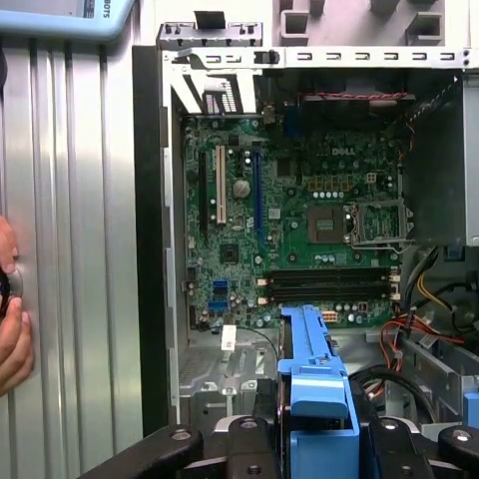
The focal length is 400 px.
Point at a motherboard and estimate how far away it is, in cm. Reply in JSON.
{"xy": [297, 217], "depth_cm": 45.3}
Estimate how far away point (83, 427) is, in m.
0.463
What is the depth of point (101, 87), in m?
0.457
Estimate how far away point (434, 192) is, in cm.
37.7
